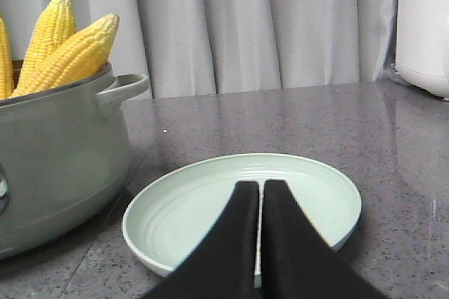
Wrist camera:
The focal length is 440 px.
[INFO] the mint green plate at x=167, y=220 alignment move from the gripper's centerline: 81 mm left / 163 mm down
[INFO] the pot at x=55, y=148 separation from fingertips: 280 mm
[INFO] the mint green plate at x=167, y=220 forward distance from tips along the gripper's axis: 221 mm
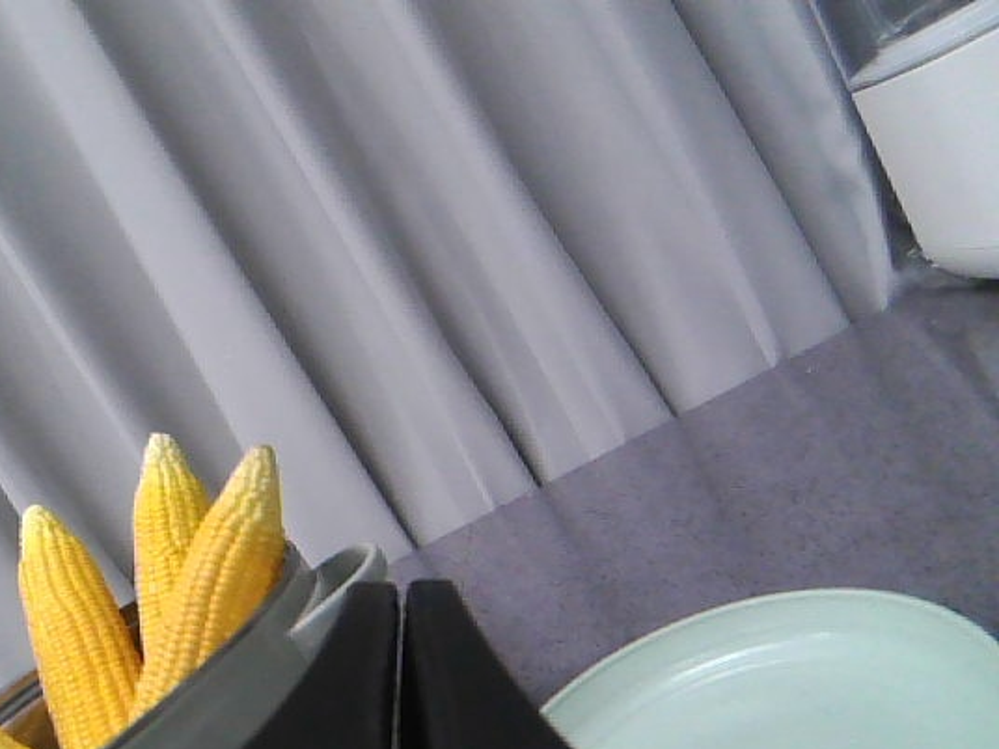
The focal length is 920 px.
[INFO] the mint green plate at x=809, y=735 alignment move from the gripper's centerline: 144 mm right / 150 mm down
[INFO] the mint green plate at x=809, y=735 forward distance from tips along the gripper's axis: 162 mm
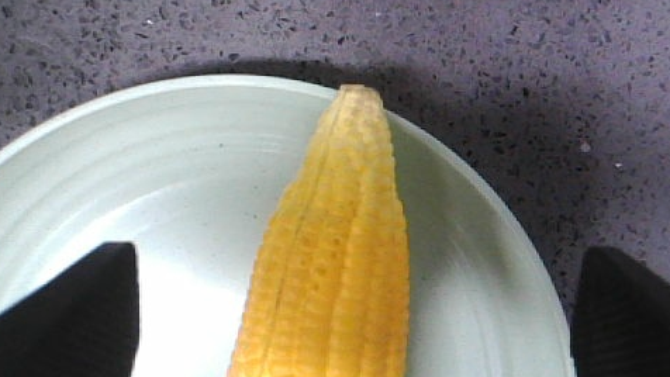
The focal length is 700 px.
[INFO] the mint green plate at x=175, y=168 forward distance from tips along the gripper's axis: 81 mm
